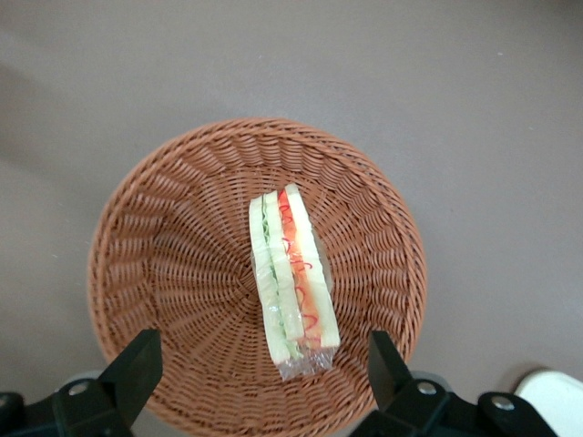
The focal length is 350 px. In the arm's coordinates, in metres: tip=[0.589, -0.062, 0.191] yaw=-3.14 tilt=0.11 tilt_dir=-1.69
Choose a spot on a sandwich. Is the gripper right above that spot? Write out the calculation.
Sandwich: at (292, 278)
Where the gripper would land: (274, 289)
Error right in the image: about 0.013 m
Error up in the image: about 0.008 m
Image right, in the arm's axes = (cos(yaw), sin(yaw)) = (cos(-3.14), sin(-3.14)) = (-1.000, -0.002)
Image up, in the arm's axes = (-sin(yaw), cos(yaw)) = (0.002, -1.000)
Move = error right * image right + error up * image up = 0.013 * (-1.000, -0.002) + 0.008 * (0.002, -1.000) = (-0.013, -0.008) m
Target = tip + move = (0.589, -0.062) + (-0.013, -0.008) = (0.576, -0.070) m
Distance to move = sqrt((-0.013)^2 + (-0.008)^2) = 0.015 m
Lined up (within 0.02 m)? 0.015 < 0.02, so yes
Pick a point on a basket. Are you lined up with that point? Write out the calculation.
Basket: at (173, 274)
Where the gripper would land: (274, 289)
Error right in the image: about -0.103 m
Error up in the image: about -0.007 m, after correcting for the viewing angle (in raw pixels, the point is above the landing spot)
Image right, in the arm's axes = (cos(yaw), sin(yaw)) = (cos(-3.14), sin(-3.14)) = (-1.000, -0.002)
Image up, in the arm's axes = (-sin(yaw), cos(yaw)) = (0.002, -1.000)
Move = error right * image right + error up * image up = -0.103 * (-1.000, -0.002) + (-0.007) * (0.002, -1.000) = (0.103, 0.007) m
Target = tip + move = (0.589, -0.062) + (0.103, 0.007) = (0.692, -0.055) m
Distance to move = sqrt(0.103^2 + 0.007^2) = 0.103 m
Lined up (within 0.02 m)? 0.103 >= 0.02, so no
